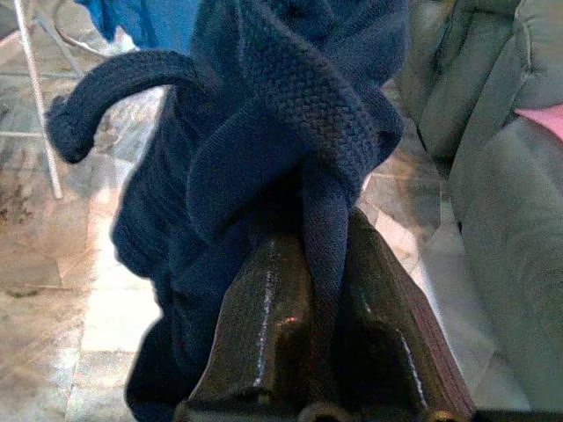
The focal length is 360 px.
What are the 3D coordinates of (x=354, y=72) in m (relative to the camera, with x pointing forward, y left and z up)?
(0.073, -0.015, 0.027)

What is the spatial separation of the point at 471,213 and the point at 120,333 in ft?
2.811

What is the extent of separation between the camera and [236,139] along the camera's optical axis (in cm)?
7.8

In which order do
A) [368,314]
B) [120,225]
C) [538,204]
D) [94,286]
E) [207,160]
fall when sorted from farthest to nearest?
[94,286], [538,204], [120,225], [207,160], [368,314]

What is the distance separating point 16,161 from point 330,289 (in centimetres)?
135.5

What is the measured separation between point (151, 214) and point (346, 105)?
0.087m

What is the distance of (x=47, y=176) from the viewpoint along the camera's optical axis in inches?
42.41

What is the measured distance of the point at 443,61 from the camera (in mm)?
964

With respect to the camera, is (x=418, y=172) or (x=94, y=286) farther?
(x=418, y=172)

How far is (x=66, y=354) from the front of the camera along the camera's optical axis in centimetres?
76.5

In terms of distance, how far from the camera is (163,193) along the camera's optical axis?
117 millimetres

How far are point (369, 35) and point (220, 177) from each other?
0.045m

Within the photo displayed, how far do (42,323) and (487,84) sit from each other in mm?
1152

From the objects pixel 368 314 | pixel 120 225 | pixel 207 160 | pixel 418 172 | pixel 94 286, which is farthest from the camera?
pixel 418 172

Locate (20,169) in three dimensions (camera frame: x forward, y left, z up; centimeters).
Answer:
(109.4, 80.3, 11.8)

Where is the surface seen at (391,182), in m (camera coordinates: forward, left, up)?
(1.111, -0.340, 0.078)

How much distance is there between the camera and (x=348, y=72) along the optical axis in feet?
0.236

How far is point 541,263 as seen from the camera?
60.0cm

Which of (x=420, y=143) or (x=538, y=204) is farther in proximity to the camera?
(x=420, y=143)

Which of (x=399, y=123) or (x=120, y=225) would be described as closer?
(x=399, y=123)

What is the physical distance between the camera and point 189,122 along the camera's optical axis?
96mm

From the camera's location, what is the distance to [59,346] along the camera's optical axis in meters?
0.775

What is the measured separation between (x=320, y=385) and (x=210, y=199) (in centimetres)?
4.9
